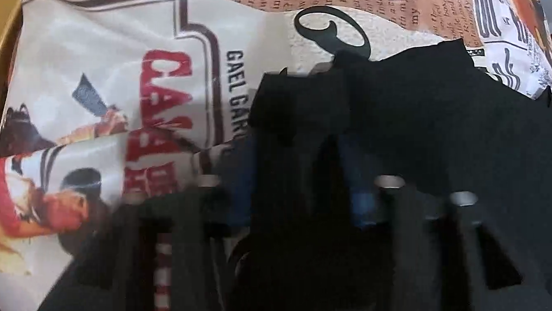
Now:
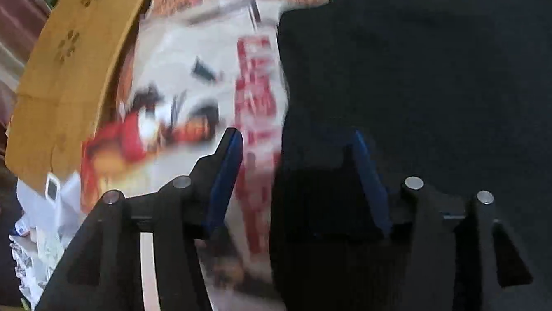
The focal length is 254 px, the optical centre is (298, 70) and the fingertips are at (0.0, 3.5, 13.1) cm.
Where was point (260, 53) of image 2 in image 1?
[173, 85]
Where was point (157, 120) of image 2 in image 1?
[24, 178]
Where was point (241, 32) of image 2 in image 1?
[154, 40]
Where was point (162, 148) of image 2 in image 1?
[36, 226]
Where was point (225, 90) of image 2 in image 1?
[113, 146]
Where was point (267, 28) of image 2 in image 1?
[193, 40]
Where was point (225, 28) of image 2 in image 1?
[133, 27]
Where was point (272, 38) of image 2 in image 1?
[196, 61]
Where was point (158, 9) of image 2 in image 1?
out of view
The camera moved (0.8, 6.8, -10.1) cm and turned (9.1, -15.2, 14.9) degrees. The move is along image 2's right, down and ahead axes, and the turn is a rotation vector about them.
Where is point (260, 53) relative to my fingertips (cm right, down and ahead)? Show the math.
Match in image 1: (173, 85)
Lens distortion: significant, but it mostly cancels in the depth
With the camera's turn undone = (173, 85) rotated by (-9.1, 15.2, -14.9) degrees = (258, 145)
Parallax in y = 145 − 53 = 92 px
Pixels from centre = 145 − 70 = 75 px
Depth = (focal length × move down − pixels from centre × move ahead) ÷ parallax = (254 × 6.8 − 75 × (-10.1)) ÷ 92 = (1727.2 − (-757.5)) ÷ 92 = 2484.7 ÷ 92 = 27.0 cm
Right of the camera = (x − centre x) × depth ÷ focal length = (260 − 298) × 27.0 ÷ 254 = -4.0 cm
Down from the camera = (y − centre y) × depth ÷ focal length = (53 − 70) × 27.0 ÷ 254 = -1.8 cm
From the fingertips = (right, down, depth) − fingertips = (-4.0, -1.8, 27.0) − (0.0, 3.5, 13.1) = (-4.0, -5.3, 13.9) cm
Between the fingers? no
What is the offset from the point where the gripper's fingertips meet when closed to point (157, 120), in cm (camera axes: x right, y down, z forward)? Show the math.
Match in image 1: (24, 178)
Lens distortion: too large to triangulate
Depth ≈ 19.1 cm
Right of the camera ≈ -12.1 cm
Down from the camera ≈ 4.3 cm
From the fingertips = (right, down, depth) − fingertips = (-12.1, 4.3, 19.1) − (0.0, 3.5, 13.1) = (-12.1, 0.8, 6.0) cm
Between the fingers? no
